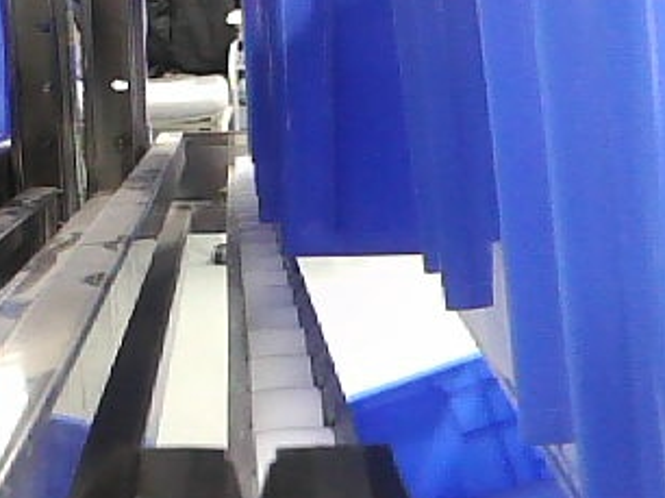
Is pixel (579, 116) less than 300mm from the camera? -> yes
I want the one farther from the camera, pixel (259, 11) or pixel (427, 105). Answer in a sentence. -> Between pixel (259, 11) and pixel (427, 105), the greater distance from the camera belongs to pixel (259, 11).
What distance separates pixel (431, 85) from the camera? In mm, please. Answer in a sentence. -> From where the picture was taken, pixel (431, 85) is about 357mm away.
Is it pixel (444, 266) or pixel (420, 18) that's closer to the camera? Answer in a sentence. -> Depth-wise, of pixel (444, 266) and pixel (420, 18), the nearer is pixel (420, 18).
Depth to pixel (296, 259), please. In mm, please. Answer in a sentence. -> The range from the camera to pixel (296, 259) is 488mm.
